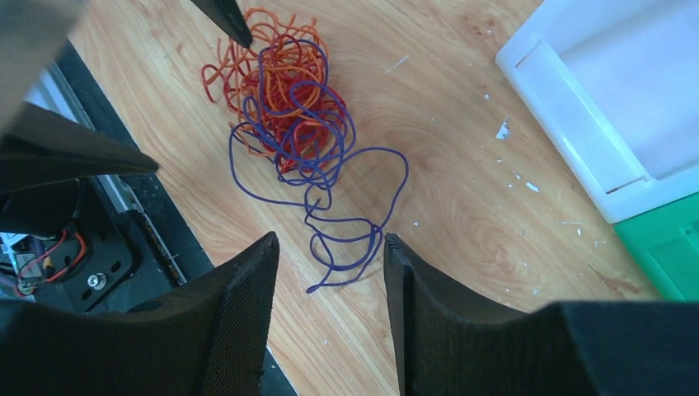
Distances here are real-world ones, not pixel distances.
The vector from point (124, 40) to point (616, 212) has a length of 437 millimetres.
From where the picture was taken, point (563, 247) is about 218 millimetres away.
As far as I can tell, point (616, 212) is 185 millimetres from the camera.
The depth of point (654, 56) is 224 millimetres.
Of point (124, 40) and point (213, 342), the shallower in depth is point (213, 342).
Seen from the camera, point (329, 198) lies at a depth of 264 millimetres.
